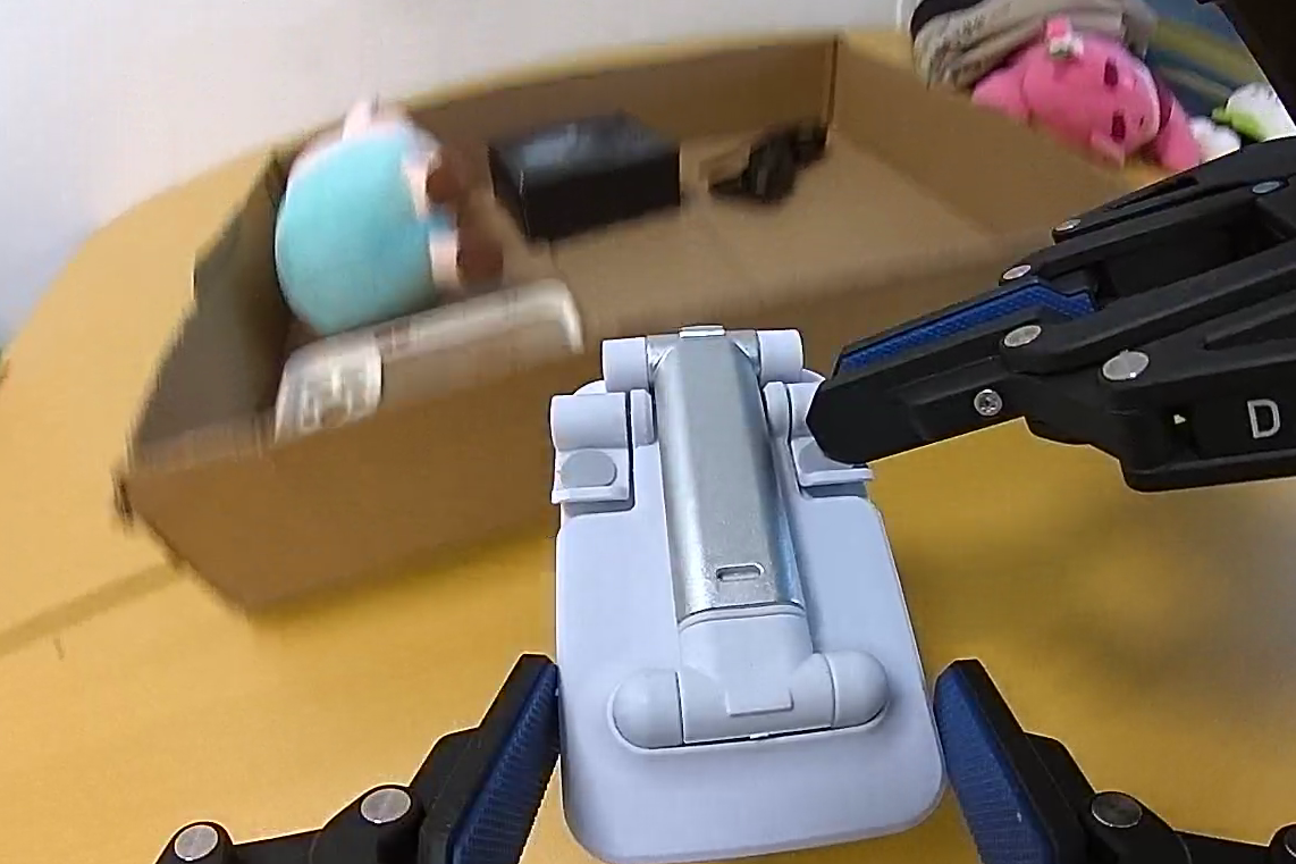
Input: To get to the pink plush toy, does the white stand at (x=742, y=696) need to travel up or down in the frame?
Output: Up
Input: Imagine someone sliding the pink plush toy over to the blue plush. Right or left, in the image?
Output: Left
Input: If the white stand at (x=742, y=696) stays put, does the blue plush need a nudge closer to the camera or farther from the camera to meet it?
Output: Closer
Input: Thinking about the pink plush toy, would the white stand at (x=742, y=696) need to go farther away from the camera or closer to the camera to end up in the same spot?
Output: Farther
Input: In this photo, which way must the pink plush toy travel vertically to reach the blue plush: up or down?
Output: Down
